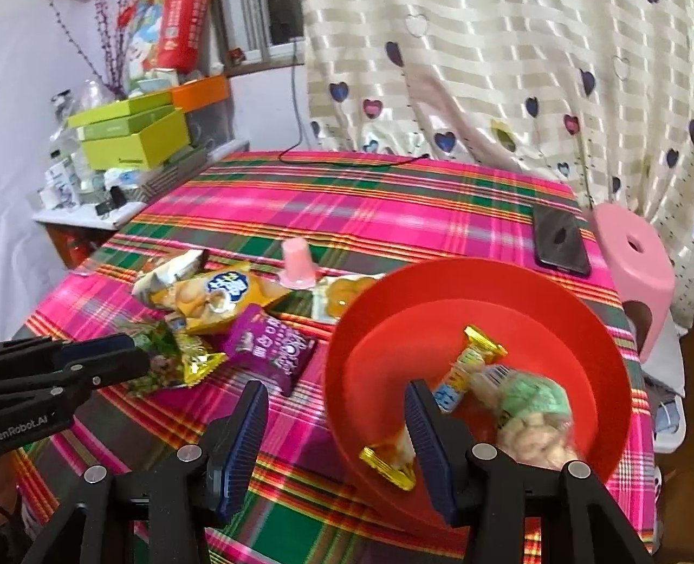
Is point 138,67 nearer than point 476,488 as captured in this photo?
No

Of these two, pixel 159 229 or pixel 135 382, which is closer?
pixel 135 382

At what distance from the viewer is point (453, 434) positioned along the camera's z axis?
83mm

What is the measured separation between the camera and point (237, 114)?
0.863 metres

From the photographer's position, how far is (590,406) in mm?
196

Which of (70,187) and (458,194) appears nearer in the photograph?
(458,194)

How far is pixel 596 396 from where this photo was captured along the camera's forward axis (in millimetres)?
197

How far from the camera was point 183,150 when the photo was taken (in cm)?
69.2

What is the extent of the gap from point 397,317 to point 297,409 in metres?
0.115

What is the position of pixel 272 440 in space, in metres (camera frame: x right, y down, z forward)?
(-0.052, 0.112, 0.214)

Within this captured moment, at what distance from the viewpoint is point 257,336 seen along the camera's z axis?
23.6cm

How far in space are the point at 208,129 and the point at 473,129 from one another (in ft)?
2.239

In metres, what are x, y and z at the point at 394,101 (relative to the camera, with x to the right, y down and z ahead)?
(0.110, -0.411, 0.672)

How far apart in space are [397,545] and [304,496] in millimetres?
68

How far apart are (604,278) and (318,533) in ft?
1.316

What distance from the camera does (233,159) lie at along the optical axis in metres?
0.715

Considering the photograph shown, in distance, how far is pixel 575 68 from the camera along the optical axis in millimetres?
446
